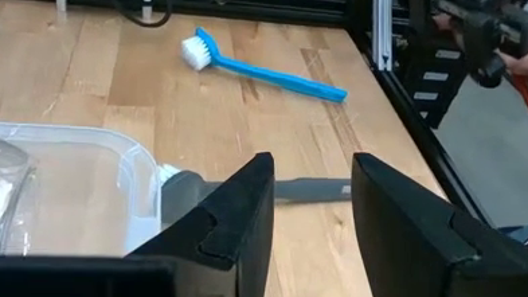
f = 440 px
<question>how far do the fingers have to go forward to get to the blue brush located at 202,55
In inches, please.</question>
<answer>16.0 inches.</answer>
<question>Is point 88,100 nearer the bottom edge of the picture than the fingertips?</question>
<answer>No.</answer>
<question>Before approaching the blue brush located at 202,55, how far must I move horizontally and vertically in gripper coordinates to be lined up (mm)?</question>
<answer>88 millimetres left / 72 millimetres down.</answer>
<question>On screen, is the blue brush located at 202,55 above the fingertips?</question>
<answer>Yes.</answer>
